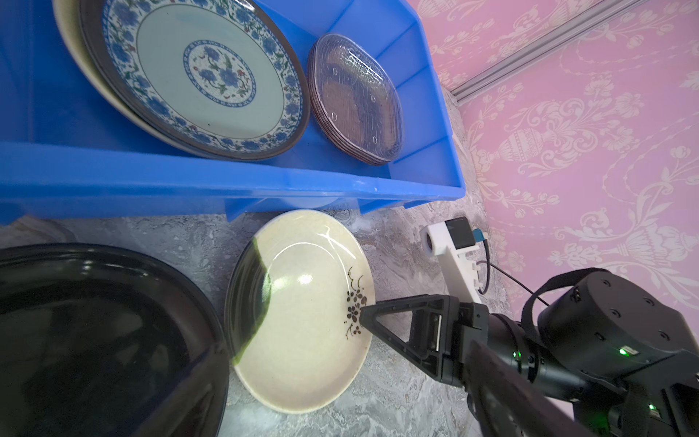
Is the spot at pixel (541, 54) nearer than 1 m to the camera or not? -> Yep.
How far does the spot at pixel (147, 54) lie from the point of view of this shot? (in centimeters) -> 16.6
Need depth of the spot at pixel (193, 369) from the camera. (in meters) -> 0.078
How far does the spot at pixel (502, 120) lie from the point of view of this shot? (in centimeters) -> 68.8
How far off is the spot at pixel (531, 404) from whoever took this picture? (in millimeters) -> 63
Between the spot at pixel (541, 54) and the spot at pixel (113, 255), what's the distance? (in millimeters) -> 878
